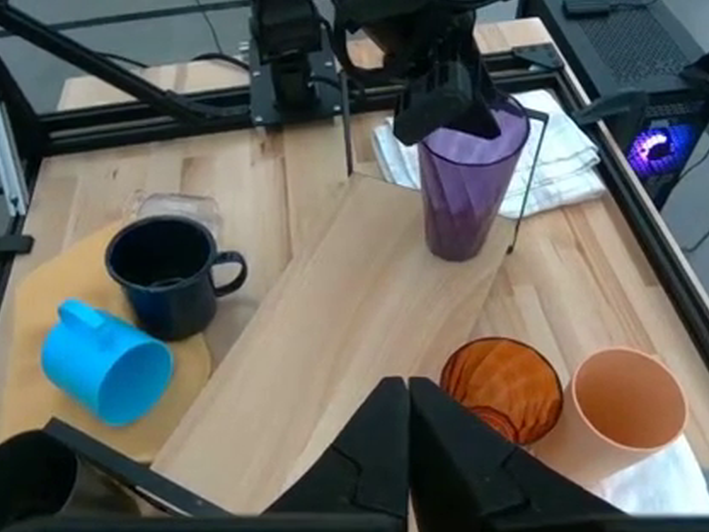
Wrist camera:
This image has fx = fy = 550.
Q1. The light orange cup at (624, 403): which way does the purple tumbler have to move to get there, right or left?
a. right
b. left
A1. a. right

Q2. From the camera's view, to reach the bright blue mug, which way must the light orange cup travel horizontally?
a. right
b. left
A2. b. left

